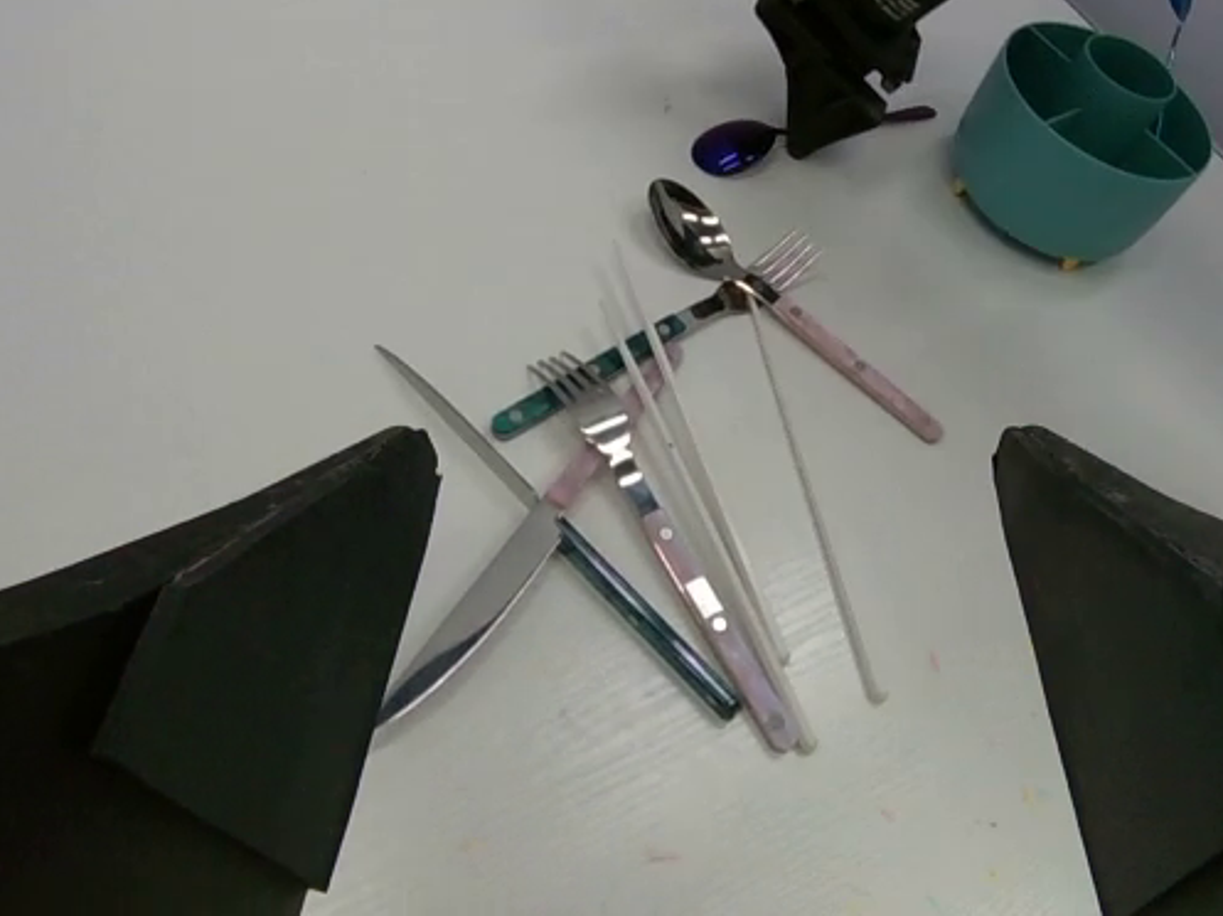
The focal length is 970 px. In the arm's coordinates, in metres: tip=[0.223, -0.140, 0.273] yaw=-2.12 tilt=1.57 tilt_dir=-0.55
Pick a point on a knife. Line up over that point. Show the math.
Knife: pixel (510, 572)
Going straight down, the gripper lands at: (525, 829)
Gap right in the picture ≈ -0.022 m
Gap up in the picture ≈ 0.095 m
Picture right, in the arm's axes = (cos(yaw), sin(yaw)) = (cos(-2.12), sin(-2.12)) = (-0.522, -0.853)
Picture up, in the arm's axes = (-sin(yaw), cos(yaw)) = (0.853, -0.522)
Move = gap right × picture right + gap up × picture up = -0.022 × (-0.522, -0.853) + 0.095 × (0.853, -0.522) = (0.093, -0.031) m
Goal = tip + move = (0.223, -0.140) + (0.093, -0.031) = (0.316, -0.171) m
Length of the move = √(0.093² + (-0.031)²) = 0.098 m
Lined up before moving (within 0.02 m)? 0.098 ≥ 0.02, so no
